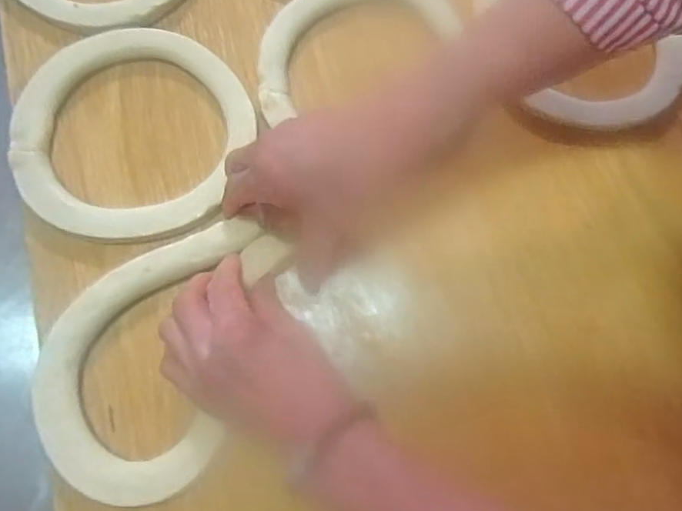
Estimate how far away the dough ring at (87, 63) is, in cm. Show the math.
Endpoints: (9, 130), (257, 130)
Physical size ~ 18.3 cm
Size in pixels = 257 - 9 = 248 px
Focal length ~ 580 px
Distance from the camera = focal length * physical size / size in pixels = 580 * 18.3 / 248 = 42.8 cm
